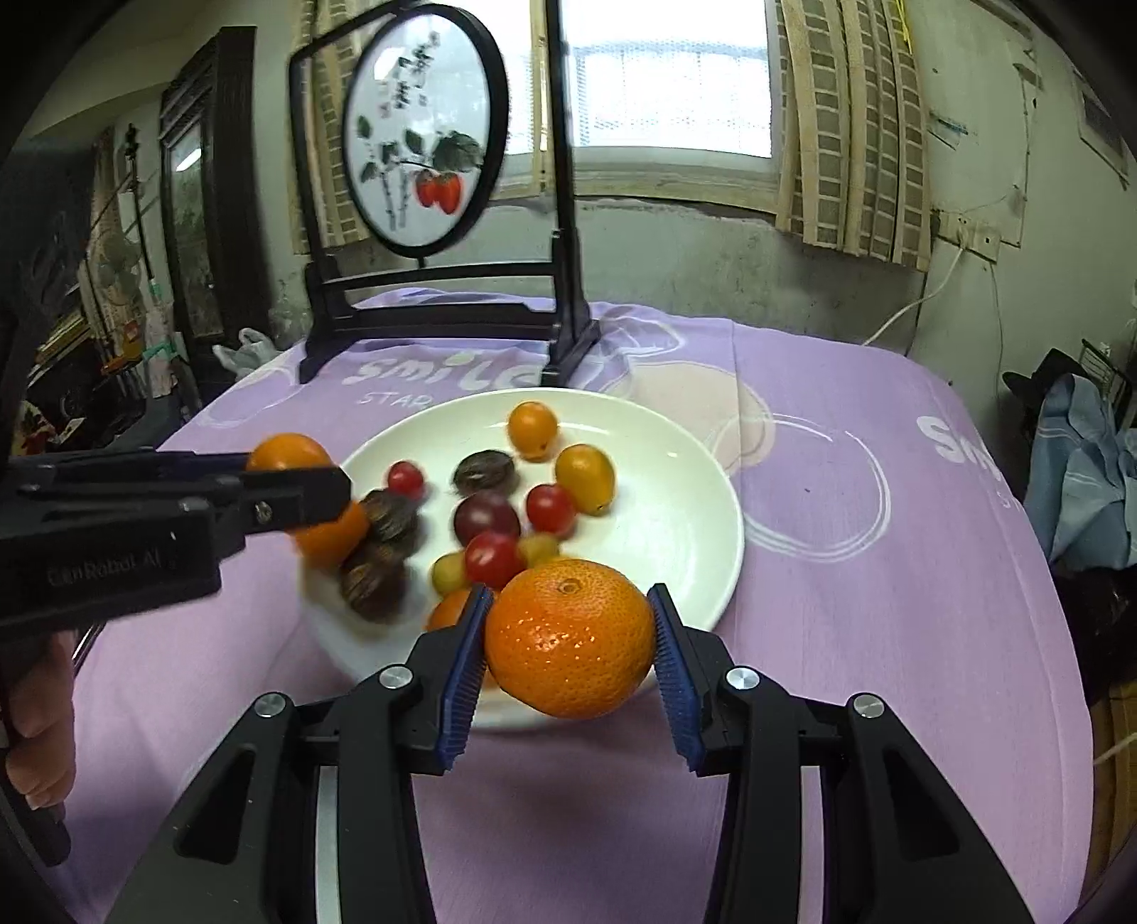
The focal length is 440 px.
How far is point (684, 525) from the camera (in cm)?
25.0
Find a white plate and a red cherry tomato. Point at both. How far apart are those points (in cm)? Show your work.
White plate: at (673, 524), depth: about 25.3 cm
Red cherry tomato: at (551, 508), depth: about 24.1 cm
Offset in the image plane: about 7.2 cm
Depth offset = 25.3 - 24.1 = 1.2 cm
Distance = sqrt(offset in the image plane^2 + depth offset^2) = sqrt(7.2^2 + 1.2^2) = 7.3 cm
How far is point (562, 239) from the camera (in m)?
0.348
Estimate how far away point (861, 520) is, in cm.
24.1
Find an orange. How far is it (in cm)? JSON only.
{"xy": [570, 630], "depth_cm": 9.4}
